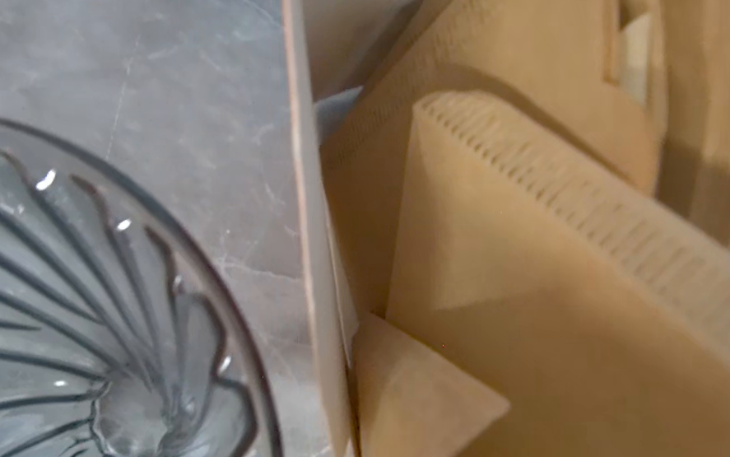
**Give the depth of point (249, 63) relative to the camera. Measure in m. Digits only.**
0.177

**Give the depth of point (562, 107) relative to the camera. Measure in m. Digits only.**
0.083

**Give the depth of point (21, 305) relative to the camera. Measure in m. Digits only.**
0.164

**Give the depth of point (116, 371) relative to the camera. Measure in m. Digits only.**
0.163

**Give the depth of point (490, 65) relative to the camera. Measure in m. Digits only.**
0.096

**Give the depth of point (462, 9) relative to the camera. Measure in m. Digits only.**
0.103

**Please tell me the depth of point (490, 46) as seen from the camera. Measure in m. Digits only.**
0.096

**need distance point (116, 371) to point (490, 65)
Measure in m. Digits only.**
0.133

